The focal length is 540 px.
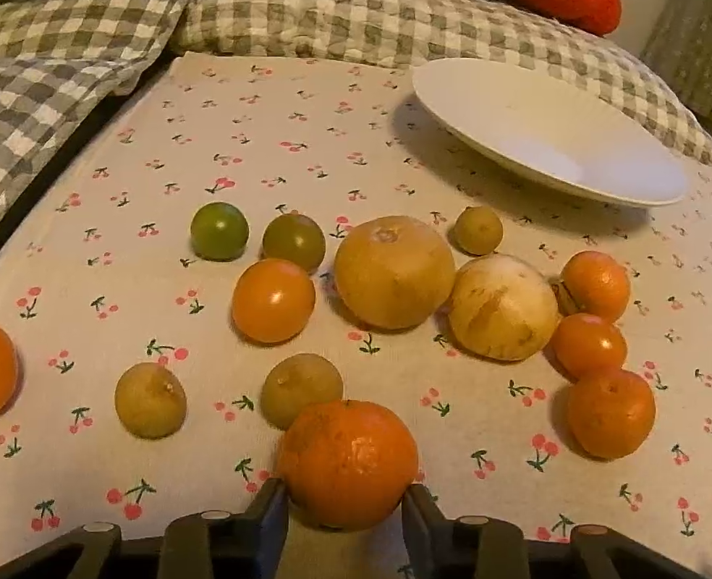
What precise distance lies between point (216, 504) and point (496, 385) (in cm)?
12.5

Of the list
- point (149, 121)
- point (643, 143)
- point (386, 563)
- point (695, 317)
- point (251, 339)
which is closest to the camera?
point (386, 563)

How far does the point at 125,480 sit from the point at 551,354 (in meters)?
0.191

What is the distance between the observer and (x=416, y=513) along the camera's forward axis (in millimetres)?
120

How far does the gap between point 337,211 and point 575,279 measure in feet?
0.428

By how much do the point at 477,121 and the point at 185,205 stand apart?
0.226 metres

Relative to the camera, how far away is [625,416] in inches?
7.38

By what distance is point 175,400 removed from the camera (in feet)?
0.562

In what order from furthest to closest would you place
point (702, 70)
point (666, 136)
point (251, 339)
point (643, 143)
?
point (702, 70), point (666, 136), point (643, 143), point (251, 339)

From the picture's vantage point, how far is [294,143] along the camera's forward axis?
13.66 inches

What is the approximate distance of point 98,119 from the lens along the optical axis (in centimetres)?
34.0

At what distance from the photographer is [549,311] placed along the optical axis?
0.725 feet

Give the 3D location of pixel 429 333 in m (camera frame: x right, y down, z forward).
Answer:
(0.033, 0.019, 0.238)

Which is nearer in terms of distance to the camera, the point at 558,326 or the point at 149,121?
the point at 558,326

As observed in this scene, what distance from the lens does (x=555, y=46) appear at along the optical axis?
1.600 ft

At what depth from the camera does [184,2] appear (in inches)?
15.56

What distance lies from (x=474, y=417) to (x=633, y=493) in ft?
0.253

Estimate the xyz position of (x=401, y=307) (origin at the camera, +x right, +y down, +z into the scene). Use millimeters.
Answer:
(19, 7, 218)

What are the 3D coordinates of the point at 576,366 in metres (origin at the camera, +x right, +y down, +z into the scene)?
(0.098, 0.032, 0.225)

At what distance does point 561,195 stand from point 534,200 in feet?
0.110

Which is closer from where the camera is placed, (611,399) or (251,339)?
(611,399)

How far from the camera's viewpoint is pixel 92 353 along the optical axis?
199mm

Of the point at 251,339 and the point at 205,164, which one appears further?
the point at 205,164
